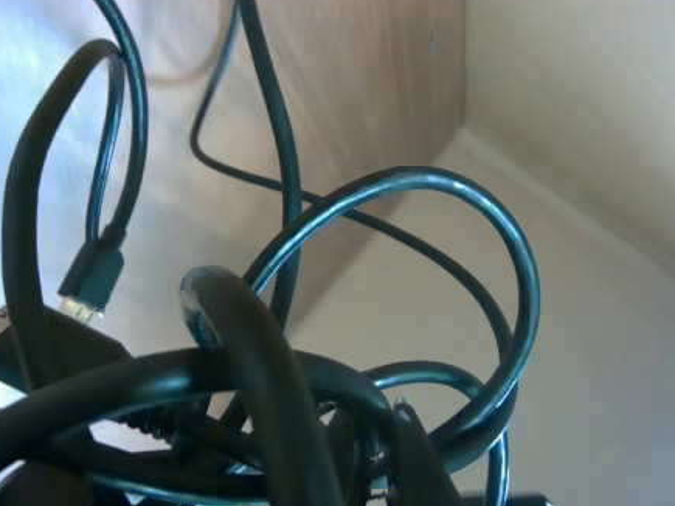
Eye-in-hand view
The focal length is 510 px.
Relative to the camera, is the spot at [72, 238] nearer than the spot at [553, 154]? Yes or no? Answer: Yes.
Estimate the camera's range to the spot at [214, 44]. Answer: Estimated at 34.4 cm.
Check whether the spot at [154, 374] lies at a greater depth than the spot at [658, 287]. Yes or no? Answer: No.
